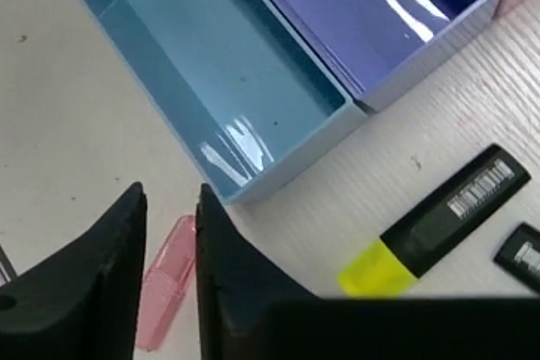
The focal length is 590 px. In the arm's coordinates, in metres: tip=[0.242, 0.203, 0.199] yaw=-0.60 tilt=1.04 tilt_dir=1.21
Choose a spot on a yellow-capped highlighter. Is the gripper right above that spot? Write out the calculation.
Yellow-capped highlighter: pixel (421, 238)
Where the gripper would land: (312, 197)
Gap right in the picture: about 0.056 m
Gap up in the picture: about -0.020 m
Picture right, in the arm's axes = (cos(yaw), sin(yaw)) = (cos(-0.60), sin(-0.60)) = (0.825, -0.565)
Picture up, in the arm's axes = (-sin(yaw), cos(yaw)) = (0.565, 0.825)
Move = gap right * picture right + gap up * picture up = 0.056 * (0.825, -0.565) + (-0.020) * (0.565, 0.825) = (0.035, -0.048) m
Target = tip + move = (0.242, 0.203) + (0.035, -0.048) = (0.277, 0.155) m
Length of the move = sqrt(0.035^2 + (-0.048)^2) = 0.059 m
Lined up (within 0.02 m)? 0.059 >= 0.02, so no
